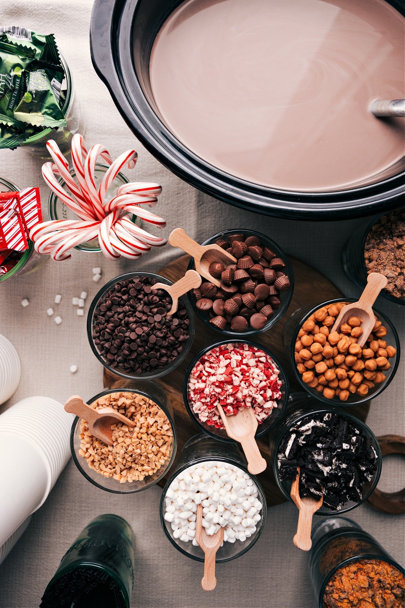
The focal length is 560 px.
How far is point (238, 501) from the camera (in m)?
0.470
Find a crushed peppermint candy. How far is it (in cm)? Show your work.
Pixel: (234, 383)
Endpoints: (188, 393), (279, 372)
Apparent span = sqrt((279 - 188)^2 + (393 - 372)^2) = 93 px
Real span: about 7.8 cm
Depth = focal length * real span / apparent span = 560 * 7.8 / 93 = 47.0 cm
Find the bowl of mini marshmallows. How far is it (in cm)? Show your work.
Pixel: (216, 498)
Endpoints: (198, 435), (227, 560)
Apparent span = sqrt((227 - 198)^2 + (560 - 435)^2) = 128 px
Real span: about 10.9 cm
Depth = focal length * real span / apparent span = 560 * 10.9 / 128 = 47.7 cm
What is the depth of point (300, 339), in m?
0.467
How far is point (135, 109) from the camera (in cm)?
41.6
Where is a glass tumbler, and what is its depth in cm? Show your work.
Pixel: (201, 455)
Endpoints: (204, 434), (220, 562)
Apparent span = sqrt((220 - 204)^2 + (562 - 434)^2) = 129 px
Real span: about 11.2 cm
Depth = focal length * real span / apparent span = 560 * 11.2 / 129 = 48.6 cm
